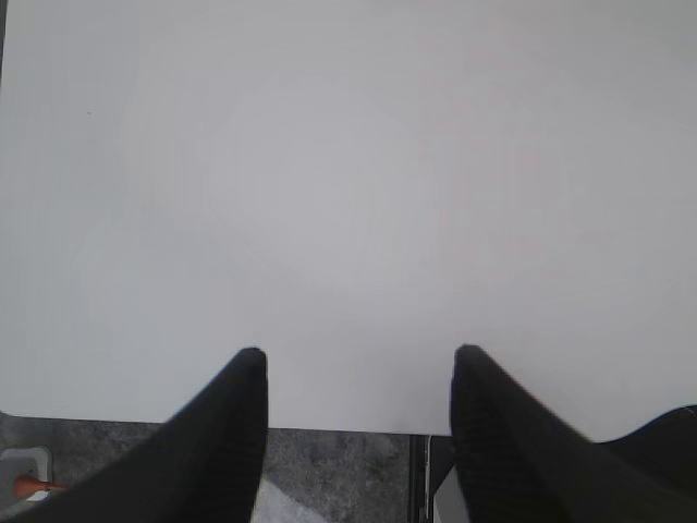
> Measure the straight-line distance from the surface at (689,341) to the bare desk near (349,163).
23 centimeters
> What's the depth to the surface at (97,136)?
36 centimeters
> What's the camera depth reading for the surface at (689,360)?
31 centimeters
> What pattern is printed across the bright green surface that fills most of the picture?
The surface filling most of the picture is plain white or pale grey, not bright green, and has no printed pattern.
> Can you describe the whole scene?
A smooth, empty white or pale grey surface takes up most of the view, and two blurry dark gripper fingers stick up from the bottom. Below the surface's edge is a dark grey, speckled floor, with a pale item with an orange part in the lower left corner. A black shape curves in at the lower right.
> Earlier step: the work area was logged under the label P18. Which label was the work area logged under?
The work area was logged under the label P18.
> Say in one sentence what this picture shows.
It shows a plain, pale flat surface seen from close up, with two dark gripper fingers reaching in from the bottom edge.
